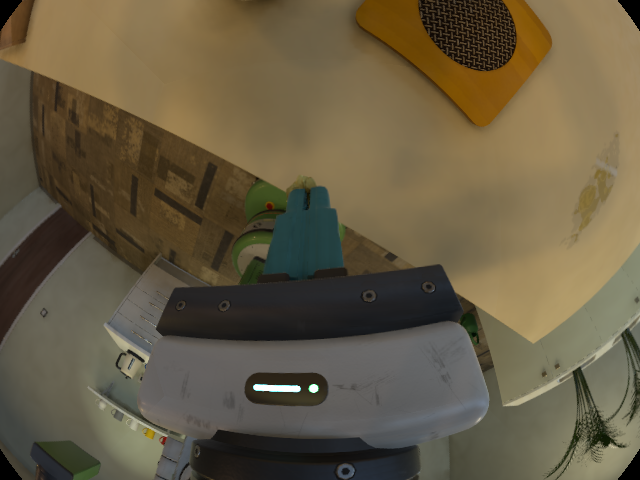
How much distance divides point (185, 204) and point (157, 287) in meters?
0.80

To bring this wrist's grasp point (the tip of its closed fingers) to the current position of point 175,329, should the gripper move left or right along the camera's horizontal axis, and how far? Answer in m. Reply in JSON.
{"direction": "left", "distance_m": 0.039}

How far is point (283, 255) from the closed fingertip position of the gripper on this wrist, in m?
0.07

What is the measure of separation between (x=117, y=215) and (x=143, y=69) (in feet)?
7.63

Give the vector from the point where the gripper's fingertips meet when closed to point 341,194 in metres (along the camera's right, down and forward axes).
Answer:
(0.027, -0.023, 0.076)

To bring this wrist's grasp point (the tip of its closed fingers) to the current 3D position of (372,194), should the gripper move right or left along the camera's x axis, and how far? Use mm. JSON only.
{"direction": "right", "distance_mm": 58}

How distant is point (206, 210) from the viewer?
4.836 feet

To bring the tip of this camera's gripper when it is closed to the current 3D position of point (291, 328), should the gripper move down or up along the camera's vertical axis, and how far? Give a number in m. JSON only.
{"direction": "down", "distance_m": 0.046}

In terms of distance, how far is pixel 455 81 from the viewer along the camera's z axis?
0.14 m

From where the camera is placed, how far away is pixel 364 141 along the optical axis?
192 millimetres

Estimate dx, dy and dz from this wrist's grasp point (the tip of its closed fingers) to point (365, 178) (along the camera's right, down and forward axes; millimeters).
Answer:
(50, -37, 62)

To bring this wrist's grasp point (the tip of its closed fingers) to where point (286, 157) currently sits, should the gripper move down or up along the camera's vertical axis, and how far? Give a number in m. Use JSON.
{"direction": "up", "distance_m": 0.057}

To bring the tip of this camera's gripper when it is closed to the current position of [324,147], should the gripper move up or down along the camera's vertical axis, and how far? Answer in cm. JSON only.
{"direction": "up", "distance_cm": 6.3}

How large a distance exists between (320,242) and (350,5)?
195 millimetres

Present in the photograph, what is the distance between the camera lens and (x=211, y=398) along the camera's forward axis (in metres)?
0.04

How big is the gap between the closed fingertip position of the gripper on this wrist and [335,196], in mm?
84

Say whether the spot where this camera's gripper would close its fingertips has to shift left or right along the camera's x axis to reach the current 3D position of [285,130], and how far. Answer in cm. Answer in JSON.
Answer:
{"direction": "left", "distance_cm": 2.6}

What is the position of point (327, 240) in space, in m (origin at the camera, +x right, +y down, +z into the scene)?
(0.003, 0.000, 0.098)

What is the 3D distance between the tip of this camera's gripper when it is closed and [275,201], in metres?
0.96

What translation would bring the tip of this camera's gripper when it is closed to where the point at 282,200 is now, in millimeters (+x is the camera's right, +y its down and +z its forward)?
(-171, -163, 912)
